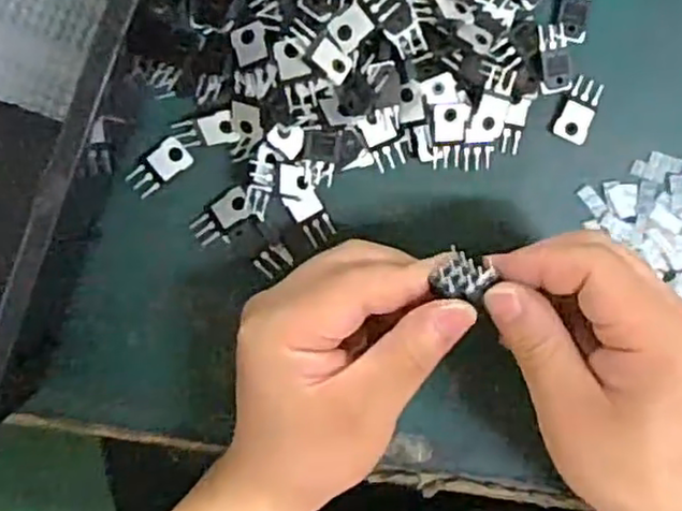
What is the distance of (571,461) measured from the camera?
278mm

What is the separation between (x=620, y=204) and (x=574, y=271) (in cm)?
9.8

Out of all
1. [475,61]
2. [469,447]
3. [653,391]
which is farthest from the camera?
[469,447]

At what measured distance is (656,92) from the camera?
1.134ft

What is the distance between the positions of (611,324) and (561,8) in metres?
0.160

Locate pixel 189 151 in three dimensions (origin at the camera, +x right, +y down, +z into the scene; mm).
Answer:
(-71, -49, 341)

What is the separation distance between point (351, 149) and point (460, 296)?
9.5cm

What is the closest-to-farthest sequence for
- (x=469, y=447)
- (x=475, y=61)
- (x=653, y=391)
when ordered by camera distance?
1. (x=653, y=391)
2. (x=475, y=61)
3. (x=469, y=447)

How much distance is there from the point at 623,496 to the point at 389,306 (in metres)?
0.114

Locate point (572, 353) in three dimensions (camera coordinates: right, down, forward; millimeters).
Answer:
(88, 37, 273)

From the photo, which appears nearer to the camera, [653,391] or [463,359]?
[653,391]

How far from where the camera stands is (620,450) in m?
0.265

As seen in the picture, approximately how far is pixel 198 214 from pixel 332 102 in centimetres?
8.3

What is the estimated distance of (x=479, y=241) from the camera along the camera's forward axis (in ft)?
1.161

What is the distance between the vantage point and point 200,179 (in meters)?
0.343

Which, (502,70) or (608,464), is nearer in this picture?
(608,464)

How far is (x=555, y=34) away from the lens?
0.335 metres

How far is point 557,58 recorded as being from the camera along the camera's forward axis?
33.5 cm

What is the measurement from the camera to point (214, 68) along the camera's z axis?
33.0cm

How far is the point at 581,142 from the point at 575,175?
0.053 ft

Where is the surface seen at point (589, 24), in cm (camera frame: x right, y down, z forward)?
(11.7, -10.9, 33.7)

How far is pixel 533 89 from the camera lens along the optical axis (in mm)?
336

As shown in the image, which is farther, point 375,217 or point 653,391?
point 375,217
